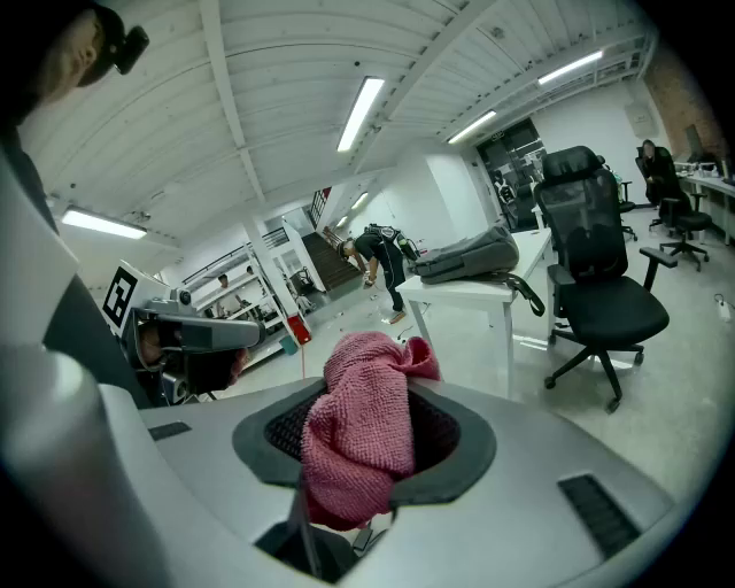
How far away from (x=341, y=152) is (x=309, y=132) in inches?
39.76

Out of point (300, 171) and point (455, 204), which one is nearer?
point (300, 171)

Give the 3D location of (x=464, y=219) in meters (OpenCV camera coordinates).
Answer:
(2.352, -1.664, 3.580)

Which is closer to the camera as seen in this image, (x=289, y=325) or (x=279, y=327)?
(x=289, y=325)

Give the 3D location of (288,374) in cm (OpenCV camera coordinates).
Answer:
(-102.2, 114.4, 211.7)

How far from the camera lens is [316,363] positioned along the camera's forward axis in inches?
84.13

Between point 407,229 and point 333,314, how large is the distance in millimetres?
3182

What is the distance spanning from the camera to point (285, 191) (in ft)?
9.956

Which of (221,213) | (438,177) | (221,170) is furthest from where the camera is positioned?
(438,177)

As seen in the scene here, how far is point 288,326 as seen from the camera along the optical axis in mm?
2825

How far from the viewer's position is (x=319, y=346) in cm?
259.1

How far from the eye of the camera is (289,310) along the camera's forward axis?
3278mm

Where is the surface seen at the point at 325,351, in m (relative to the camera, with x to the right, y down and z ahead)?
(-0.543, 0.862, 2.338)

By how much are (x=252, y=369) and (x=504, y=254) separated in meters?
3.742

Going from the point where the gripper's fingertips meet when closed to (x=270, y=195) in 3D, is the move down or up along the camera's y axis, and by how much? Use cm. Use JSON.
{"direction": "up", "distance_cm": 192.5}

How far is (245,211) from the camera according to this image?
9.108 feet

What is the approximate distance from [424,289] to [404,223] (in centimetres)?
456.8

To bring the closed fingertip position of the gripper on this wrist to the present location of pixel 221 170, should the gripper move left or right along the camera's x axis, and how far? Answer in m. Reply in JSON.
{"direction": "left", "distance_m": 1.977}

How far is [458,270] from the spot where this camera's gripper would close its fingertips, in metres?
0.658

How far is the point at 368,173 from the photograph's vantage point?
3761 millimetres

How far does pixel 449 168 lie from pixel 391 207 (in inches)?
78.94

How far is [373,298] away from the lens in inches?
145.79

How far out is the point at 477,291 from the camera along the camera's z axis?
0.515 metres

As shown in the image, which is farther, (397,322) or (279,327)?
(279,327)

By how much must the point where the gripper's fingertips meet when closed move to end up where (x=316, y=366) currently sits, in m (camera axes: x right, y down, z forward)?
(-0.597, 0.910, 1.946)

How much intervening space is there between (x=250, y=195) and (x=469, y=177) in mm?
5117

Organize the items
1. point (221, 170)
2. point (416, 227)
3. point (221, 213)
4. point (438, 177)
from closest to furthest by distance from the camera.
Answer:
point (221, 170) < point (221, 213) < point (438, 177) < point (416, 227)
